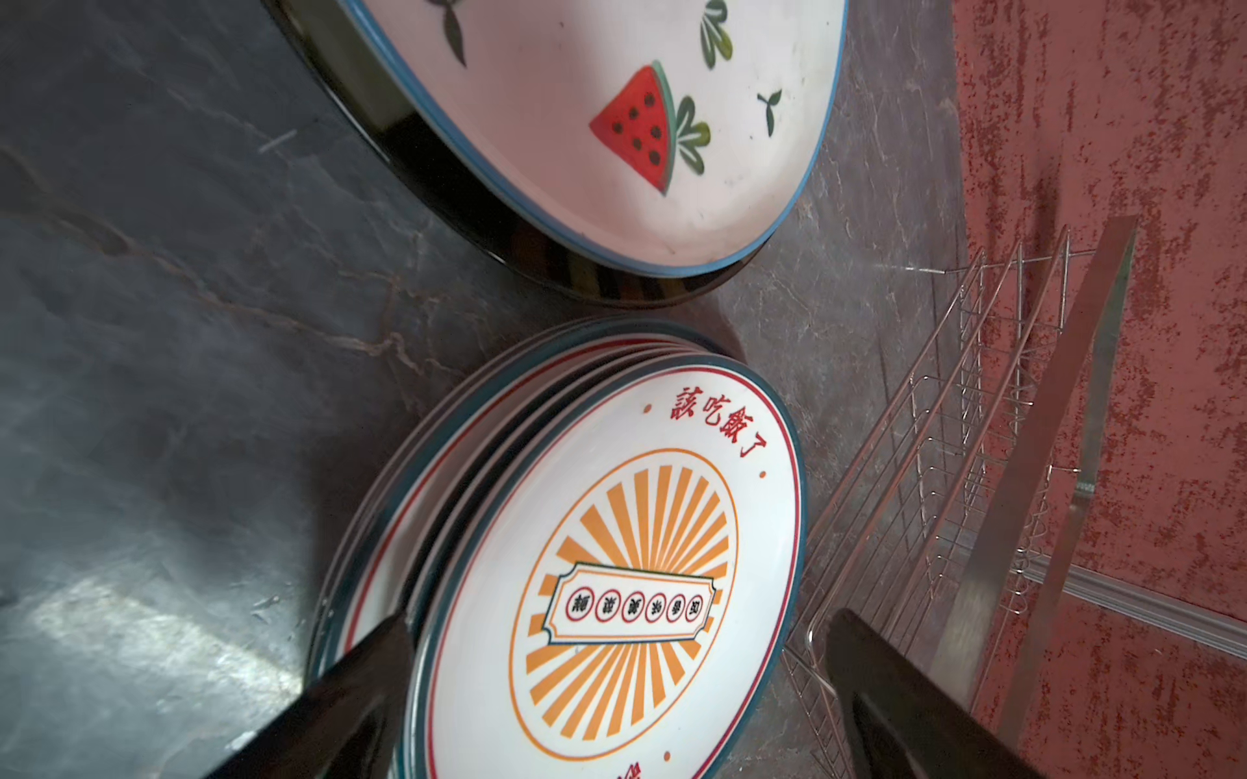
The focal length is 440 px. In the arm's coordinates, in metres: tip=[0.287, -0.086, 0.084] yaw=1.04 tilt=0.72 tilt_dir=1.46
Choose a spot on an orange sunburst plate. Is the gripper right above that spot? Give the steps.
Orange sunburst plate: at (627, 539)
Going straight down, the gripper lands at: (521, 553)
Offset right in the image ≈ 0.046 m
Offset up in the image ≈ -0.016 m (as if seen from straight overhead; perspective puts the point's pixel above the landing spot)
Image right, in the arm's axes = (cos(yaw), sin(yaw)) = (cos(1.04), sin(1.04)) = (0.506, 0.862)
Image up, in the arm's axes = (-sin(yaw), cos(yaw)) = (-0.862, 0.506)
Move = offset right · image right + offset up · image up = 0.046 · (0.506, 0.862) + (-0.016) · (-0.862, 0.506) = (0.037, 0.032) m
Target = tip + move = (0.287, -0.086) + (0.037, 0.032) = (0.324, -0.054) m
Length of the move = √(0.037² + 0.032²) = 0.049 m
Lined up (within 0.02 m)? 0.049 ≥ 0.02, so no
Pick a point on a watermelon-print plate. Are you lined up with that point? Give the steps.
Watermelon-print plate: at (608, 135)
Going straight down, the gripper lands at: (521, 553)
Offset right in the image ≈ 0.033 m
Offset up in the image ≈ 0.110 m
Image right, in the arm's axes = (cos(yaw), sin(yaw)) = (cos(1.04), sin(1.04)) = (0.506, 0.862)
Image up, in the arm's axes = (-sin(yaw), cos(yaw)) = (-0.862, 0.506)
Move = offset right · image right + offset up · image up = 0.033 · (0.506, 0.862) + 0.110 · (-0.862, 0.506) = (-0.078, 0.084) m
Target = tip + move = (0.287, -0.086) + (-0.078, 0.084) = (0.209, -0.002) m
Length of the move = √((-0.078)² + 0.084²) = 0.115 m
Lined up (within 0.02 m)? 0.115 ≥ 0.02, so no
